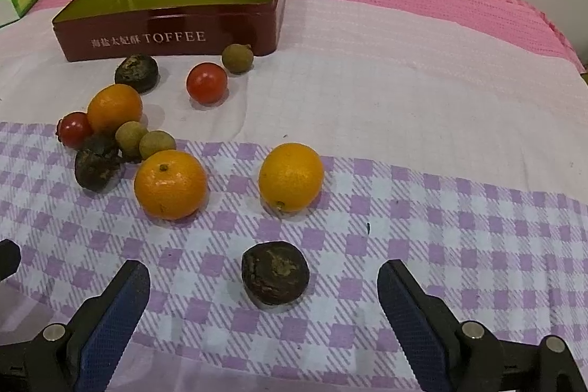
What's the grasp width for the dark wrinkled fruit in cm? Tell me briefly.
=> 3.3 cm, roughly.
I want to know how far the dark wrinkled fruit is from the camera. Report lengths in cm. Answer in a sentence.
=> I'd say 15.1 cm.
